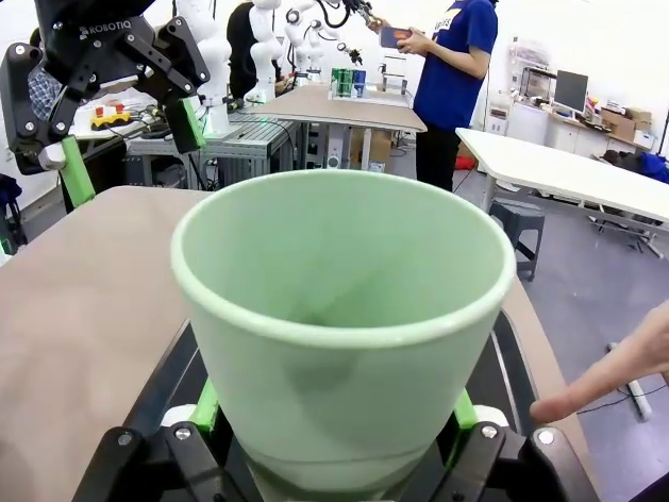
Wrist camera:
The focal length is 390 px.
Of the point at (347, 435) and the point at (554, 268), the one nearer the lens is the point at (347, 435).
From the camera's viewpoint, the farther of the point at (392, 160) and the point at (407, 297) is the point at (392, 160).
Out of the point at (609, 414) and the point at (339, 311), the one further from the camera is the point at (609, 414).
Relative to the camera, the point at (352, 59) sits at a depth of 347 cm.
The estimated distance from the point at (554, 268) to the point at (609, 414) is 123 cm.
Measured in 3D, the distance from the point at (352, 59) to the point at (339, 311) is 385 cm.
